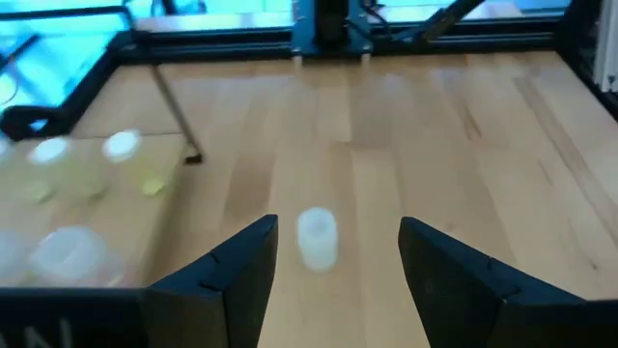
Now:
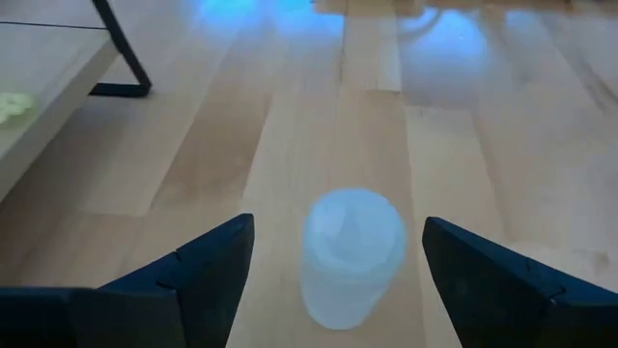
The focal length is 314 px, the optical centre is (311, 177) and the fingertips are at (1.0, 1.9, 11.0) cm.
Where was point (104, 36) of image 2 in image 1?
[183, 136]
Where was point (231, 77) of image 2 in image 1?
[249, 141]
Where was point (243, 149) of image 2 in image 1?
[263, 187]
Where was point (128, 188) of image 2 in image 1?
[206, 217]
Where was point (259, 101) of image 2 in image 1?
[267, 155]
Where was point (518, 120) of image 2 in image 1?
[418, 153]
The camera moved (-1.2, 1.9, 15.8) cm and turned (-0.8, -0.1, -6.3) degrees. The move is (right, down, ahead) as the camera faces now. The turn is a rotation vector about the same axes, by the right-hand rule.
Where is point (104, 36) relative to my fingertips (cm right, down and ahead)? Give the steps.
Match in image 1: (183, 136)
Lens distortion: small
Without the rotation = (183, 136) rotated by (0.8, 0.1, 6.3) degrees = (189, 118)
Shift in x = 189 − 104 = 85 px
Pixels from centre = 189 − 311 = -122 px
Depth = (focal length × move right − pixels from centre × move ahead) / shift = (314 × (-1.2) − (-122) × 15.8) / 85 = (-376.8 − (-1927.6)) / 85 = 1550.8 / 85 = 18.2 cm
Right of the camera ≈ -12.2 cm
Down from the camera ≈ -8.3 cm
Offset = (right, down, depth) − fingertips = (-12.2, -8.3, 18.2) − (1.0, 1.9, 11.0) = (-13.2, -10.2, 7.2) cm
Between the fingers? no
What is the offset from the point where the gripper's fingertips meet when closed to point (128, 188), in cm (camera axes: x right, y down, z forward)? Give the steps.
Match in image 1: (206, 217)
Lens distortion: small
Without the rotation = (206, 217) rotated by (0.8, 0.1, 6.3) degrees = (203, 201)
Shift in x = 203 − 128 = 75 px
Pixels from centre = 203 − 311 = -108 px
Depth = (focal length × move right − pixels from centre × move ahead) / shift = (314 × (-1.2) − (-108) × 15.8) / 75 = (-376.8 − (-1706.4)) / 75 = 1329.6 / 75 = 17.7 cm
Right of the camera = (x − centre x) × depth / focal length = (128 − 311) × 17.7 / 314 = -10.3 cm
Down from the camera = (y − centre y) × depth / focal length = (188 − 177) × 17.7 / 314 = 0.6 cm
Offset = (right, down, depth) − fingertips = (-10.3, 0.6, 17.7) − (1.0, 1.9, 11.0) = (-11.3, -1.3, 6.7) cm
Between the fingers? no
